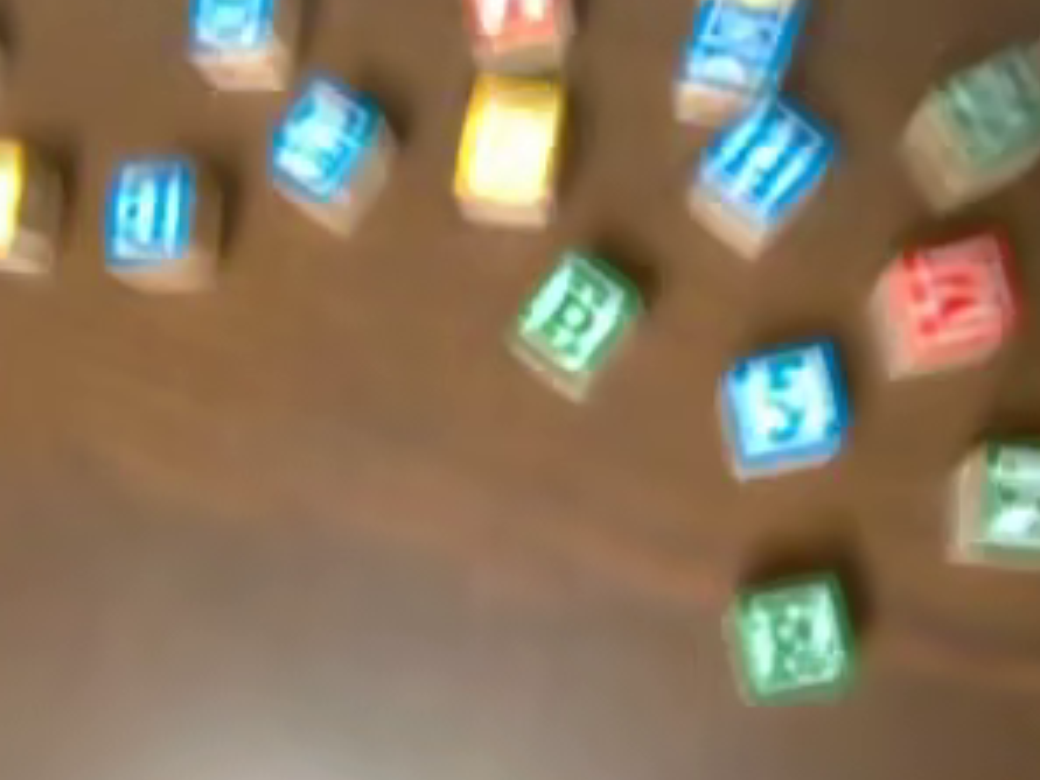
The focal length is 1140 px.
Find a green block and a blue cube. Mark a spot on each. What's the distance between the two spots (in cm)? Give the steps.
Green block: at (786, 617), depth ~ 33.5 cm
Blue cube: at (765, 162), depth ~ 35.0 cm
Gap in the image plane ~ 13.8 cm
Depth gap = 35.0 - 33.5 = 1.5 cm
Straight-line distance = sqrt(gap in the image plane**2 + depth gap**2) = sqrt(13.8**2 + 1.5**2) = 13.9 cm
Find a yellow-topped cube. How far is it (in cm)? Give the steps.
Location: (516, 113)
Edge pixels: (500, 220), (518, 78)
Size in pixels = sqrt((518 - 500)**2 + (220 - 78)**2) = 143 px
Physical size ~ 4.6 cm
Distance = focal length * physical size / size in pixels = 1140 * 4.6 / 143 = 36.7 cm
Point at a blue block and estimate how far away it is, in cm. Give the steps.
Location: (779, 386)
Edge pixels: (727, 420), (844, 396)
Size in pixels = sqrt((844 - 727)**2 + (420 - 396)**2) = 119 px
Physical size ~ 3.5 cm
Distance = focal length * physical size / size in pixels = 1140 * 3.5 / 119 = 33.5 cm
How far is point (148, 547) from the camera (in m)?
0.410
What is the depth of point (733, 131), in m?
0.354
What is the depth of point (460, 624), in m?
0.384
